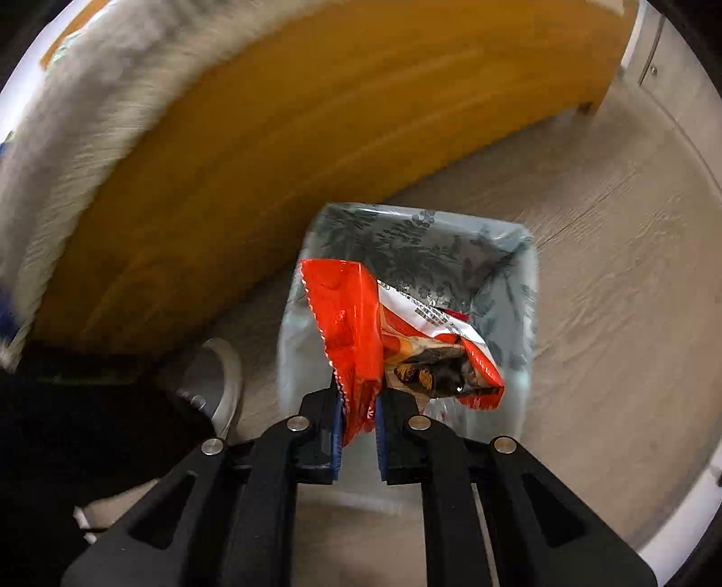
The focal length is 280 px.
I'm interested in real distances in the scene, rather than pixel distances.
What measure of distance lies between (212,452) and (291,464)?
23 millimetres

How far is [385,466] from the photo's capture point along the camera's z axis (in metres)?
0.07

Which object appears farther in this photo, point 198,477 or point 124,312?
point 124,312

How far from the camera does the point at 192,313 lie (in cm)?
36.0

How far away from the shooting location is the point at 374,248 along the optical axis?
0.29m

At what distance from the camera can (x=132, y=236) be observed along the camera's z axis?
18.4 cm

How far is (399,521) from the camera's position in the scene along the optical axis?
0.33 meters

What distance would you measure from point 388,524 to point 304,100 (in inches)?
21.60

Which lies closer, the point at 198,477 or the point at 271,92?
the point at 198,477

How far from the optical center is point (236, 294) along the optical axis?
39.1cm

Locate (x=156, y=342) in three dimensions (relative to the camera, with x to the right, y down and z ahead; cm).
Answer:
(-33.1, 7.0, 36.2)

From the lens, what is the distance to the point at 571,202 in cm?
37.2

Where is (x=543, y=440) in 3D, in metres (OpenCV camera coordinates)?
(0.282, 0.214, 0.312)

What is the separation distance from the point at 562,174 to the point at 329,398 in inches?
22.25

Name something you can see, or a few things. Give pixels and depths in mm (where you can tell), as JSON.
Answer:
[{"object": "wood floor", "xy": [609, 339]}, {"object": "lined trash bin", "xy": [519, 289]}, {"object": "red snack wrapper", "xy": [357, 325], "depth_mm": 103}]

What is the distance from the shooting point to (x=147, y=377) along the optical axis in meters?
0.44

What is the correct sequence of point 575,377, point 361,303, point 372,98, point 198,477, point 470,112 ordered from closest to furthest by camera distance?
point 198,477, point 361,303, point 372,98, point 470,112, point 575,377

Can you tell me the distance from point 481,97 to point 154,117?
0.34 metres
